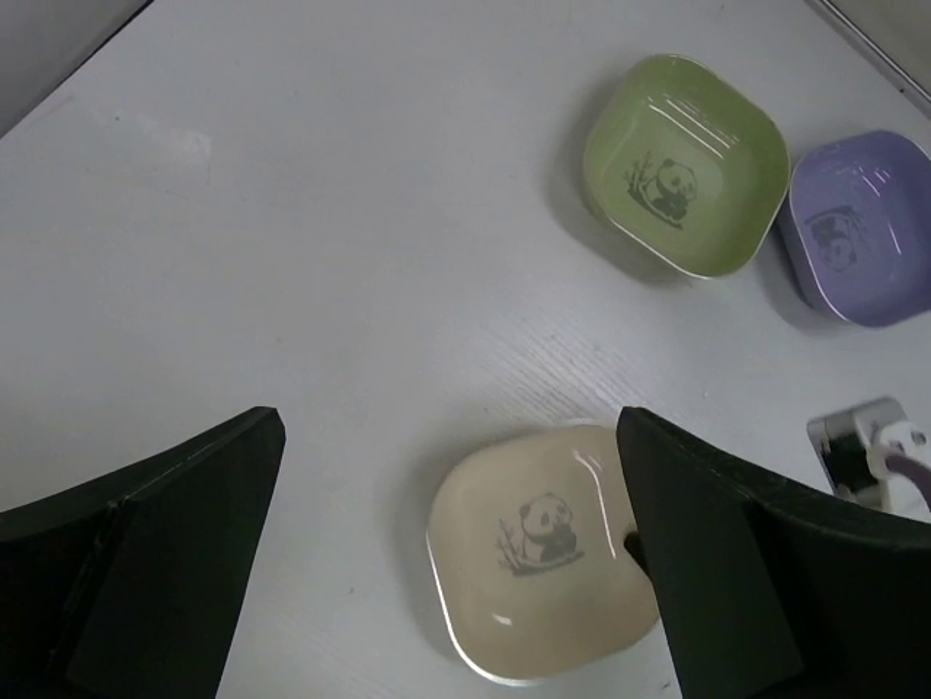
Look at the green plate at <687, 160>: is the cream panda-printed plate at <544, 593> to its left or its right in the photo?
Left
Toward the cream panda-printed plate at <544, 593>, does the green plate at <687, 160> need to move up or down in the image?
Down
